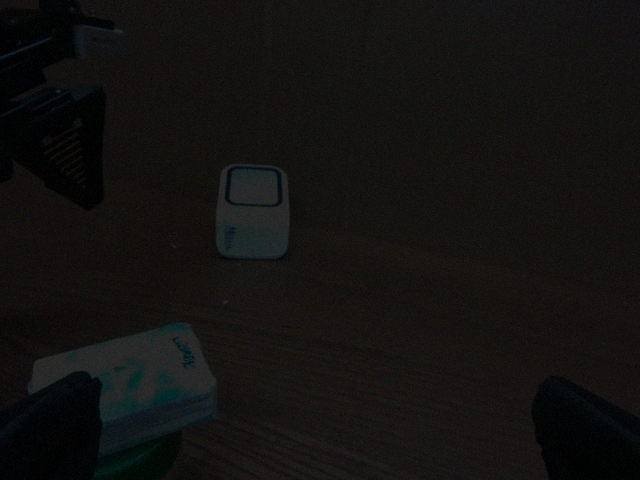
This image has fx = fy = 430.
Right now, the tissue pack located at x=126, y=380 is 14 cm from the gripper tips.
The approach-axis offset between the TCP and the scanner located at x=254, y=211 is 42 cm.
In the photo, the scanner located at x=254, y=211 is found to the left of the gripper.
